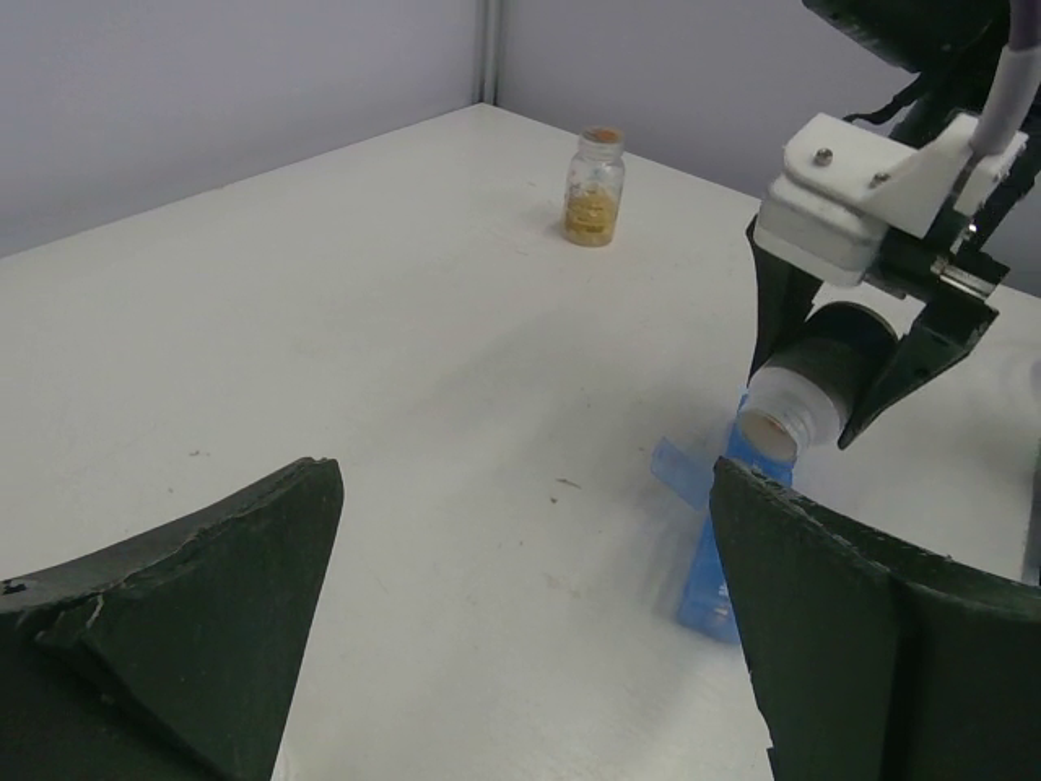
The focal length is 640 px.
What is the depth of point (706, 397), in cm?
44.4
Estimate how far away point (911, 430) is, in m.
0.436
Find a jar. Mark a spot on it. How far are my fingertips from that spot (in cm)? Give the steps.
Where the fingertips would meet: pixel (521, 474), depth ≈ 14.9 cm
Jar: pixel (597, 170), depth ≈ 55.0 cm
Ahead = object depth − fingertip depth = 55.0 − 14.9 = 40.1 cm
Right of the fingertips ≈ 6.6 cm
Down from the fingertips ≈ -21.4 cm
Total distance = √(ahead² + right² + down²) = √(40.1² + 6.6² + (-21.4)²) = 45.9 cm
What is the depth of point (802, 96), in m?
0.672
